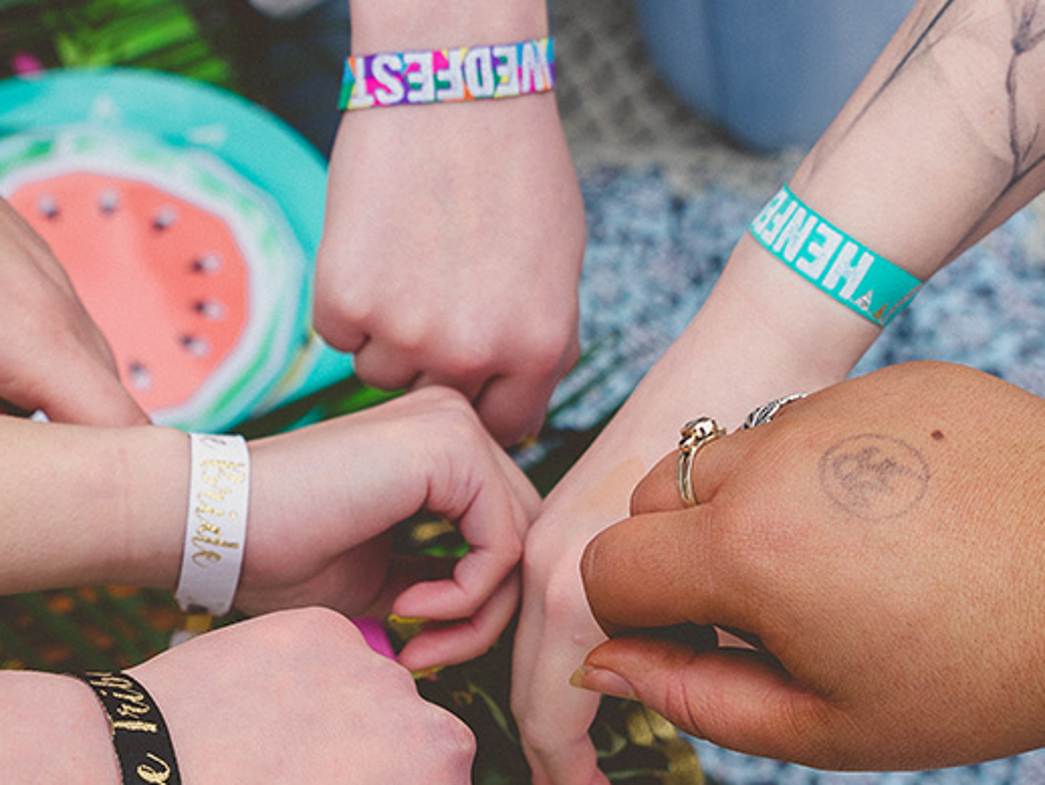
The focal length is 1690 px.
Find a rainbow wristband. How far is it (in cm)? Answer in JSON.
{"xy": [444, 75], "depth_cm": 53.9}
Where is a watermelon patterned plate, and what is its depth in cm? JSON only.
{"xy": [166, 231], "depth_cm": 69.1}
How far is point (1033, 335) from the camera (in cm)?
87.8
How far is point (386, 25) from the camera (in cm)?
54.3
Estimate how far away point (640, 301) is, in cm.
89.7
